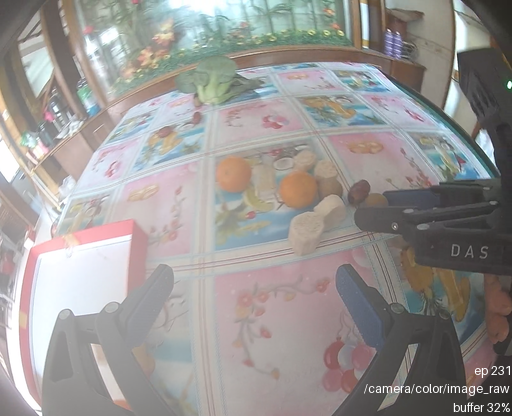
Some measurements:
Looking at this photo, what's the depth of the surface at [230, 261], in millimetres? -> 156
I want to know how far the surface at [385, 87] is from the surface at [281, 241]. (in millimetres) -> 493
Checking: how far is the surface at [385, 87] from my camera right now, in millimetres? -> 341
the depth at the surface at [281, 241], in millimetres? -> 159
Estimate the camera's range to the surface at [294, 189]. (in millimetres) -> 158
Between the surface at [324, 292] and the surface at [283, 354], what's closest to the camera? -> surface at [283, 354]
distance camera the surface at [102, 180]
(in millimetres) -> 271
